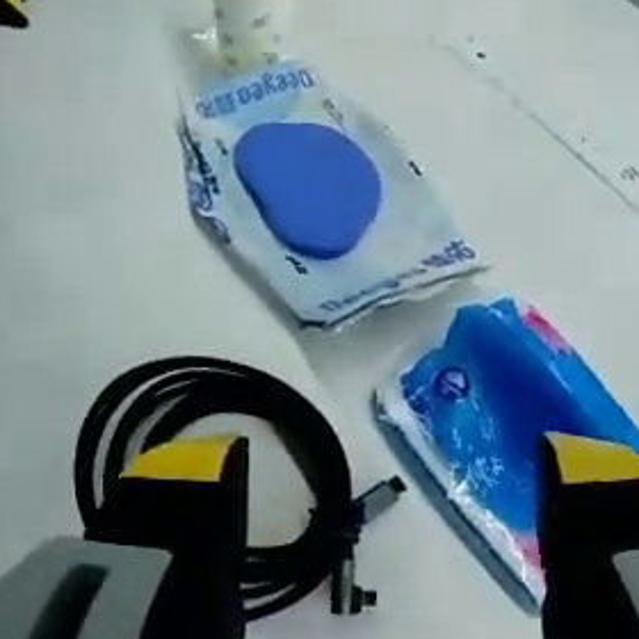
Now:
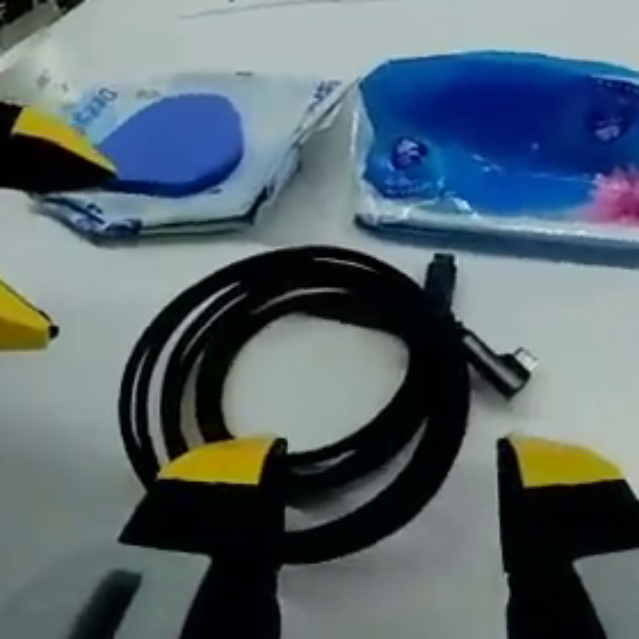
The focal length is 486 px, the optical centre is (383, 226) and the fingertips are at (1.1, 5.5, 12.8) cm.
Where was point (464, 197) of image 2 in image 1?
[457, 461]
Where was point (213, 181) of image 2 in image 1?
[307, 255]
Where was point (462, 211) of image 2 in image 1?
[448, 469]
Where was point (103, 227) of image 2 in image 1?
[207, 212]
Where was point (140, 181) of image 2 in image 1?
[259, 195]
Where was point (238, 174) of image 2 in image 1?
[330, 269]
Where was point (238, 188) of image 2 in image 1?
[319, 286]
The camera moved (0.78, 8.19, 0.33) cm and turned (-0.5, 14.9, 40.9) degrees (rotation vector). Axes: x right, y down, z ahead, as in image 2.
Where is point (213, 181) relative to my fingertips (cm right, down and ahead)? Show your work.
Match in image 1: (307, 255)
Lens distortion: small
With the camera's turn undone = (307, 255) rotated by (0.5, -14.9, -40.9) degrees = (220, 344)
Shift in y = 344 - 181 = 163 px
Pixels from centre = 344 - 226 = 118 px
Depth = (focal length * move down - pixels from centre * move ahead) / shift = (486 * 8.19 - 118 * 0.33) / 163 = (3980.34 - 38.94) / 163 = 3941.4 / 163 = 24.2 cm
Right of the camera: about -8.9 cm
Down from the camera: about -2.4 cm
Offset = (right, down, depth) - fingertips = (-8.9, -2.4, 24.2) - (1.1, 5.5, 12.8) = (-10.0, -7.9, 11.4) cm
Is that point where the fingertips would close? no
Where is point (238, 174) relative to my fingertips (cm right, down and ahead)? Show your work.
Match in image 1: (330, 269)
Lens distortion: small
With the camera's turn undone = (330, 269) rotated by (0.5, -14.9, -40.9) degrees = (250, 338)
Shift in y = 338 - 174 = 164 px
Pixels from centre = 338 - 226 = 112 px
Depth = (focal length * move down - pixels from centre * move ahead) / shift = (486 * 8.19 - 112 * 0.33) / 164 = (3980.34 - 36.96) / 164 = 3943.38 / 164 = 24.0 cm
Right of the camera: about -7.4 cm
Down from the camera: about -2.7 cm
Offset = (right, down, depth) - fingertips = (-7.4, -2.7, 24.0) - (1.1, 5.5, 12.8) = (-8.5, -8.2, 11.2) cm
Is that point where the fingertips would close? no
